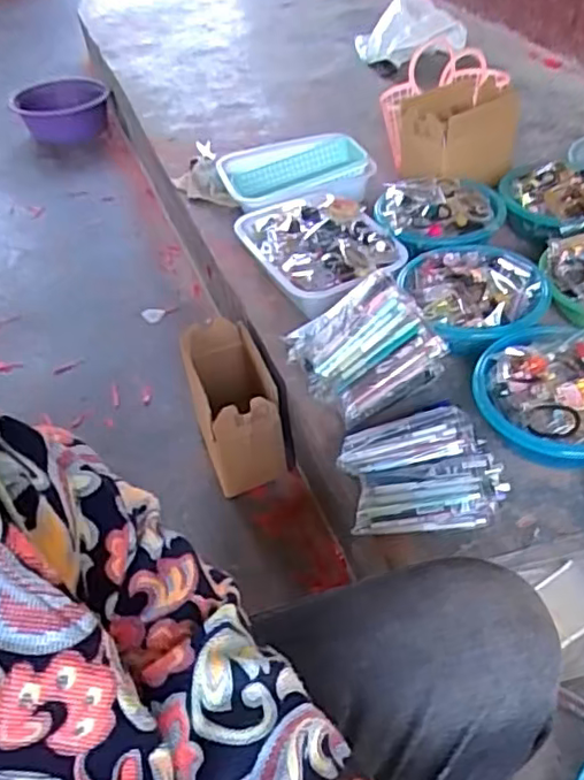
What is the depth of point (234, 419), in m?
1.028
